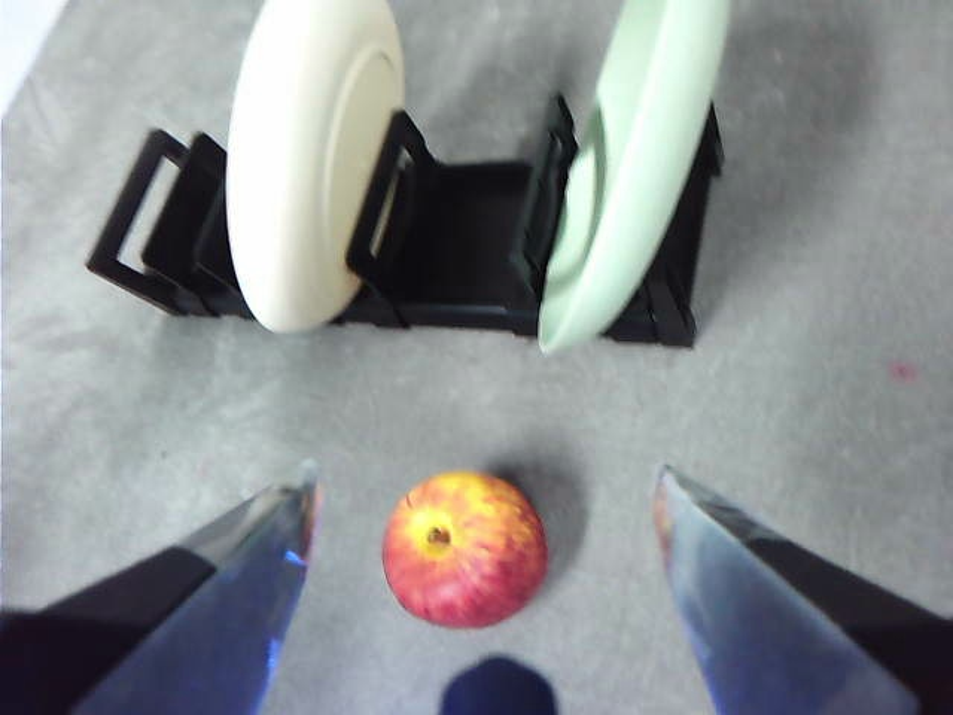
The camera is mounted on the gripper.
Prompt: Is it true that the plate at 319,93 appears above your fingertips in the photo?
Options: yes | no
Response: yes

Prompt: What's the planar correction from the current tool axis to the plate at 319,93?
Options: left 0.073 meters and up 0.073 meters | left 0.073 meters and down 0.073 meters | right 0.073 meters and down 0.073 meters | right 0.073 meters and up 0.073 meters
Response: left 0.073 meters and up 0.073 meters

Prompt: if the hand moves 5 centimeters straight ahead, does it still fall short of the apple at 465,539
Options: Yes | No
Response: Yes

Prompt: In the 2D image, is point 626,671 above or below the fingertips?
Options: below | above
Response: below

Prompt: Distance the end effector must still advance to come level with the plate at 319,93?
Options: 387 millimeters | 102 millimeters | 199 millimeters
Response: 199 millimeters

